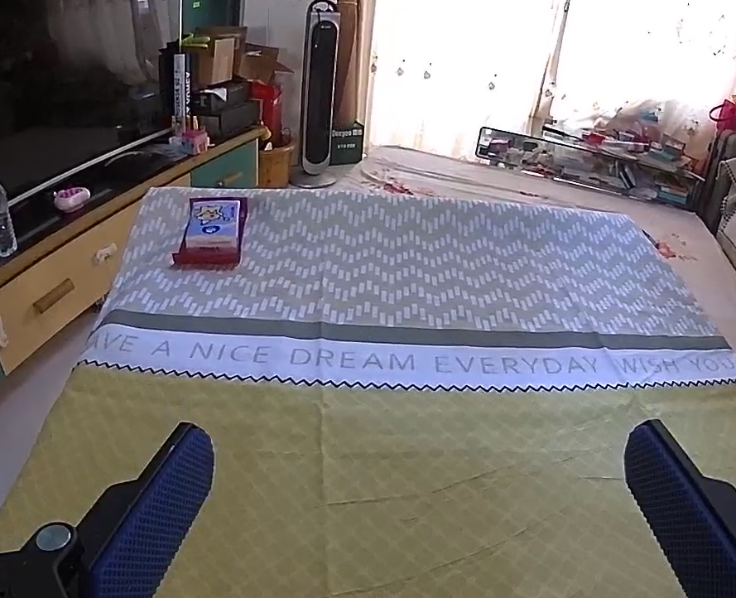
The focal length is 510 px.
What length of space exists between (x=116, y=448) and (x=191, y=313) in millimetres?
154

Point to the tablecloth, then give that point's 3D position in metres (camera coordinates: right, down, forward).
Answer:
(418, 557), at (0.025, 0.141, 0.252)

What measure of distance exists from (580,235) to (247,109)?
194.4cm

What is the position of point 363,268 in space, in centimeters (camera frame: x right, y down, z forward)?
(-0.4, -3.0, 50.3)

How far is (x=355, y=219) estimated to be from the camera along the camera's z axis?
1.870 ft

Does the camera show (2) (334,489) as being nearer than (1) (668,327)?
Yes

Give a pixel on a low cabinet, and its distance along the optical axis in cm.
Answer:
[29,316], 118.9 cm

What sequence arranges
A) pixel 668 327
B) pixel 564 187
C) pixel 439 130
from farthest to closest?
pixel 439 130 → pixel 564 187 → pixel 668 327

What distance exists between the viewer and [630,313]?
46.9 cm

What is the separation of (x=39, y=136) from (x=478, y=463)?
1715mm

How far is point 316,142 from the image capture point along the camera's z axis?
257.0 centimetres

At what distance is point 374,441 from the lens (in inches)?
12.66

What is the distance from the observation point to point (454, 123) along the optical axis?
287.3 centimetres

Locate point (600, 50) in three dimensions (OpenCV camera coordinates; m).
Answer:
(1.279, -1.401, 2.395)

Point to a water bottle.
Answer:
(0, 214)

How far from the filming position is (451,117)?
286.2 centimetres

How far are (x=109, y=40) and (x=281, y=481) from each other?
6.151 feet

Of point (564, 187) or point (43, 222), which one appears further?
point (564, 187)

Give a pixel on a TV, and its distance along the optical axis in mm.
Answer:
(4, 76), 1172 mm

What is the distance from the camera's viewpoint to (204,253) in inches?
19.17

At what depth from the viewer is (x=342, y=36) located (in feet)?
8.488
